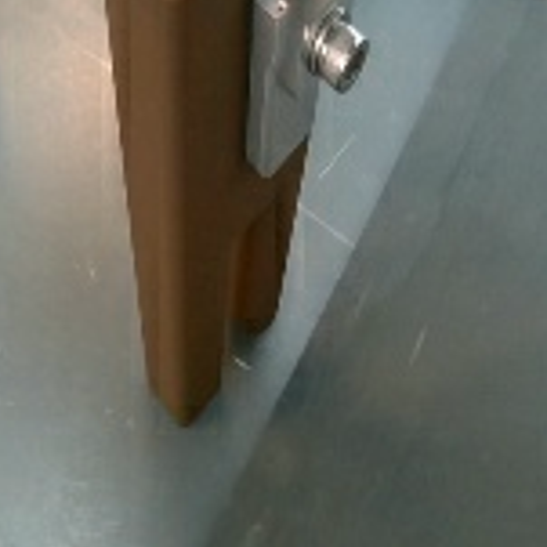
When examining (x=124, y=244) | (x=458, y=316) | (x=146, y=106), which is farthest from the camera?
(x=124, y=244)

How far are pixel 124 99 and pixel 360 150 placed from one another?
18.3cm

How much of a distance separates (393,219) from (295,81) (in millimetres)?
130

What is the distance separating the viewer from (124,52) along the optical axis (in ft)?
0.364

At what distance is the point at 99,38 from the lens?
289 millimetres

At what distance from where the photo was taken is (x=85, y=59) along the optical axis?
0.926 feet

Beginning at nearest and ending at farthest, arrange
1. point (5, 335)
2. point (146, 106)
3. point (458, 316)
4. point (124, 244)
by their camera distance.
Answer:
point (146, 106)
point (458, 316)
point (5, 335)
point (124, 244)

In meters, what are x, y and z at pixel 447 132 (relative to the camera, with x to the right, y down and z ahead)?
(0.078, -0.049, 0.263)

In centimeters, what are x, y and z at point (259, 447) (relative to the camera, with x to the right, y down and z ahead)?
(-0.6, 5.0, 22.2)

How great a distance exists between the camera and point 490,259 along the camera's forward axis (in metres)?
0.200

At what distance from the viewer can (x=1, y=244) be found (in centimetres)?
23.6

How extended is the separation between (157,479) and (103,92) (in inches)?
5.82

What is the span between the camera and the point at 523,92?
24.6 centimetres

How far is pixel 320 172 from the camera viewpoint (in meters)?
0.276

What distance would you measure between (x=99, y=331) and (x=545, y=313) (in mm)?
159

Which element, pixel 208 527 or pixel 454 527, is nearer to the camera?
pixel 454 527

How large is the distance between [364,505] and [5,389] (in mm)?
138

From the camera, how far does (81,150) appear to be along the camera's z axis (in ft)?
0.855

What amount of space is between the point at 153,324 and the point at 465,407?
0.302 ft

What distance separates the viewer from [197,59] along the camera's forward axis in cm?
10.7

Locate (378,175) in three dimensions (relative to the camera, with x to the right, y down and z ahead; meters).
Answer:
(0.050, -0.036, 0.280)

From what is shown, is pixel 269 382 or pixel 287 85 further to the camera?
pixel 269 382

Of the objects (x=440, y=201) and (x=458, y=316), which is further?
(x=440, y=201)
